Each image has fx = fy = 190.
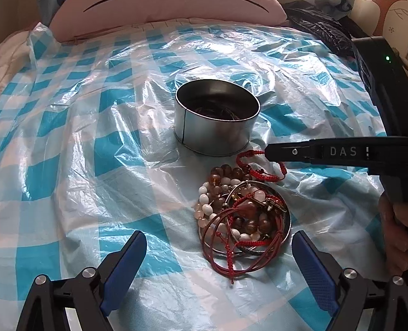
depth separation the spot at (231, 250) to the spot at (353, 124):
116 mm
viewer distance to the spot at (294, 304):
99 mm
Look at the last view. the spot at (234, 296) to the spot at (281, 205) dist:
87 mm
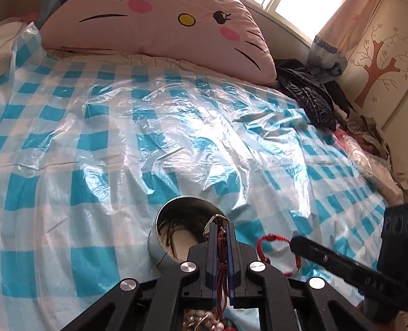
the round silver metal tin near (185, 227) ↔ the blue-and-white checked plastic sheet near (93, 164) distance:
163 mm
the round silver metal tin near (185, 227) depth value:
256 mm
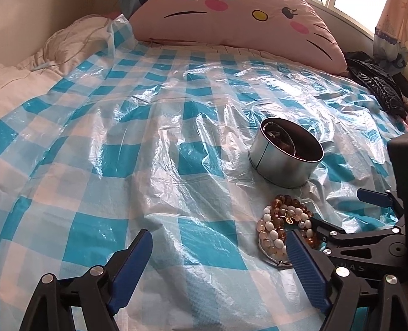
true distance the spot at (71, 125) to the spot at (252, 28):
802 mm
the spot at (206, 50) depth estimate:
709 mm
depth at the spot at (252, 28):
677 mm
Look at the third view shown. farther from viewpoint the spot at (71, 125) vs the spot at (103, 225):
The spot at (71, 125)
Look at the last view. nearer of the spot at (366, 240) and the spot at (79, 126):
The spot at (366, 240)
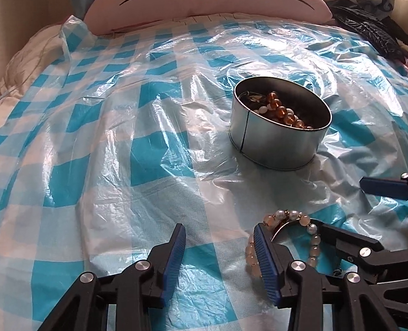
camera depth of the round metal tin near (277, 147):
152 mm
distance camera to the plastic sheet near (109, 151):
171 mm
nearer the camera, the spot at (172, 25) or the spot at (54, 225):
The spot at (54, 225)
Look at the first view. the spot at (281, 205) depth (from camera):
157 mm
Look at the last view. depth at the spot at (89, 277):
64 mm
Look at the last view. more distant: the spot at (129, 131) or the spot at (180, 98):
The spot at (180, 98)
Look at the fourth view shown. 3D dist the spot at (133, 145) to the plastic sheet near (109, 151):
24 mm
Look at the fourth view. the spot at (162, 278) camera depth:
72 mm
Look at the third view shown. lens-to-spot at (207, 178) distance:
213 mm
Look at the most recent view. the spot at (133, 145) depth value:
176 mm
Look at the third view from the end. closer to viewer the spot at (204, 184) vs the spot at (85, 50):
The spot at (204, 184)
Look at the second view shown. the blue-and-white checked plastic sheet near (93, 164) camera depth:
256 mm
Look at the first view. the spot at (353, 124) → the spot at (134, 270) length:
355 mm
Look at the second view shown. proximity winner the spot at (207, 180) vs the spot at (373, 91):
The spot at (207, 180)
